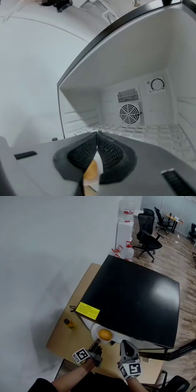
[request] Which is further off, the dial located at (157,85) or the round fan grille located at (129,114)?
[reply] The round fan grille
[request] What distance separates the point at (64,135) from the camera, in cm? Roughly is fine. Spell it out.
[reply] Twenty-three centimetres
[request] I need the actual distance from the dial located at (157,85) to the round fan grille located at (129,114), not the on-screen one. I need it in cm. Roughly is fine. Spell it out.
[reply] Fifteen centimetres
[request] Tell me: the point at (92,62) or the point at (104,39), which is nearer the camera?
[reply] The point at (104,39)
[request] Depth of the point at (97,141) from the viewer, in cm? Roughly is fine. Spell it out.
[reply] Ten centimetres
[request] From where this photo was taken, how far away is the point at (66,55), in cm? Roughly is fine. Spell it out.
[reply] Sixty centimetres
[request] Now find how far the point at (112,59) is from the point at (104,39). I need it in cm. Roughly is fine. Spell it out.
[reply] Four centimetres
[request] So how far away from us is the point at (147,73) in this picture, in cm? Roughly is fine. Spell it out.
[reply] Nineteen centimetres
